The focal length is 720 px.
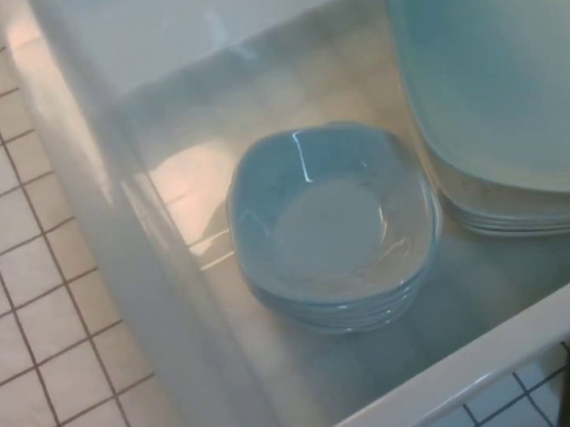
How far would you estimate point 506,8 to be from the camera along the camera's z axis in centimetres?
53.3

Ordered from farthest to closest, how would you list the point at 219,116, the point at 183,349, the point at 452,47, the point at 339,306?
the point at 219,116
the point at 452,47
the point at 339,306
the point at 183,349

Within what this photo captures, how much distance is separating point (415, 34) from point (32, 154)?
31.7cm

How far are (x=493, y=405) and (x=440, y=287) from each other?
87 millimetres

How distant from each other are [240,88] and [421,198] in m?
0.219

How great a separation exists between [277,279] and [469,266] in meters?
0.151

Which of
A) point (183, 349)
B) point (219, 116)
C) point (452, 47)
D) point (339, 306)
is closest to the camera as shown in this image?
point (183, 349)

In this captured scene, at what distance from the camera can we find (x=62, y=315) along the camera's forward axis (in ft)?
1.745

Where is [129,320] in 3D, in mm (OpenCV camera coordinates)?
(-78, 54, 377)

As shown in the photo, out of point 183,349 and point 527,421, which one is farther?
point 527,421

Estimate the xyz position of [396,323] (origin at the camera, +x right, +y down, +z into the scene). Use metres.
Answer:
(0.077, 0.076, 0.493)

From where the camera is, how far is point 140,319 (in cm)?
37.6

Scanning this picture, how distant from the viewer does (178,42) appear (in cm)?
59.5

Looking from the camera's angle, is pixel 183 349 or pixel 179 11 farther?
pixel 179 11

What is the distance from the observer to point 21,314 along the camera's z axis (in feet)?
1.761

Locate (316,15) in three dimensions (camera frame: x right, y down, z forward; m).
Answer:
(0.028, -0.173, 0.626)

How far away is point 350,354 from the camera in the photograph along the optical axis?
19.28 inches

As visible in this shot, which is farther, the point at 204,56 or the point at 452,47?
the point at 204,56

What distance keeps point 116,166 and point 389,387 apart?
0.737 ft

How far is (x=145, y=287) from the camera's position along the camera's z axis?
38.3 cm

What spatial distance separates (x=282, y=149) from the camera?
0.472 metres

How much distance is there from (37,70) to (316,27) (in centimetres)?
25.4

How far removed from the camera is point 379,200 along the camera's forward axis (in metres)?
0.465
